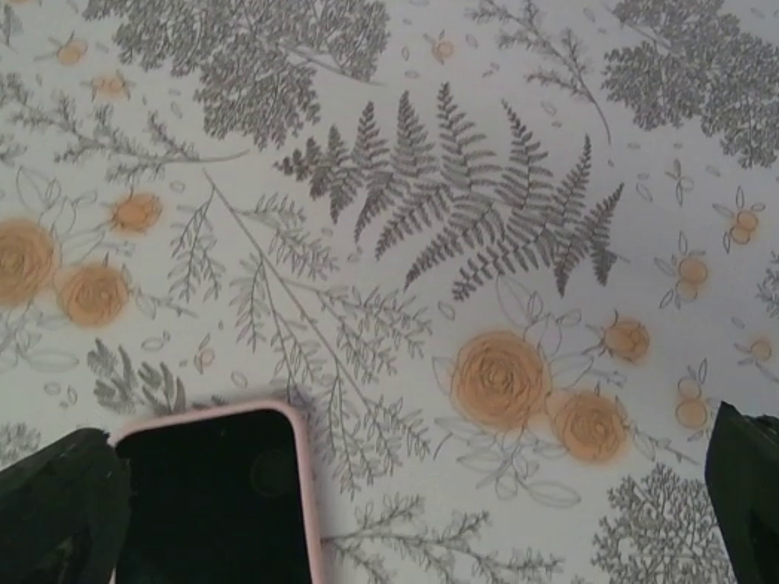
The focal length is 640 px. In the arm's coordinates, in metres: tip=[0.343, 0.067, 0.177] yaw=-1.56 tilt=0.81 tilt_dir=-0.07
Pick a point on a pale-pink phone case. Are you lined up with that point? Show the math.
Pale-pink phone case: pixel (268, 404)
Spot straight below the gripper: (401, 471)
Error right in the picture ≈ -0.053 m
Error up in the picture ≈ 0.025 m
Picture right, in the arm's axes = (cos(yaw), sin(yaw)) = (cos(-1.56), sin(-1.56)) = (0.011, -1.000)
Picture up, in the arm's axes = (-sin(yaw), cos(yaw)) = (1.000, 0.011)
Move = error right * picture right + error up * picture up = -0.053 * (0.011, -1.000) + 0.025 * (1.000, 0.011) = (0.024, 0.053) m
Target = tip + move = (0.343, 0.067) + (0.024, 0.053) = (0.367, 0.120) m
Distance to move = sqrt(0.024^2 + 0.053^2) = 0.058 m
Lined up (within 0.02 m)? 0.058 >= 0.02, so no
